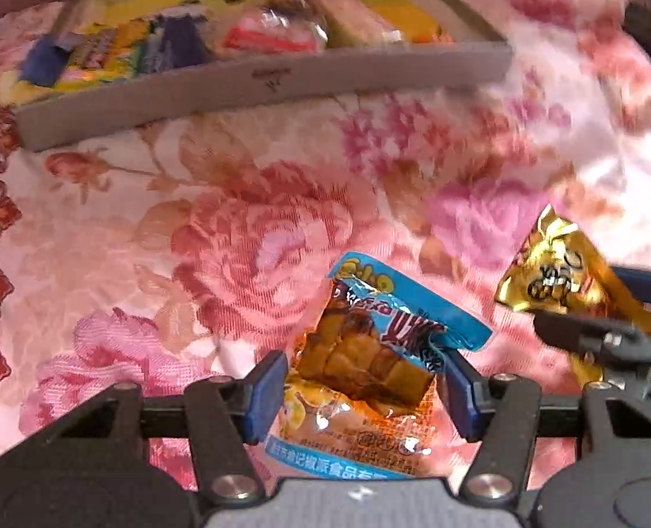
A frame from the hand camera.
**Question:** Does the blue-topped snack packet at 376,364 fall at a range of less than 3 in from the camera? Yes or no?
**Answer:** No.

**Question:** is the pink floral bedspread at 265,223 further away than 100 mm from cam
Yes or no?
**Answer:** Yes.

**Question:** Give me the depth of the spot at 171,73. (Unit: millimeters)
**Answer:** I'd say 227 mm.

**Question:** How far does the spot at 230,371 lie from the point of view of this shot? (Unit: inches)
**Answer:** I'd estimate 8 in.

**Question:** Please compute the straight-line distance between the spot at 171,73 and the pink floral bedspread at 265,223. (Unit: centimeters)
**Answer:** Around 11 cm, point to point.

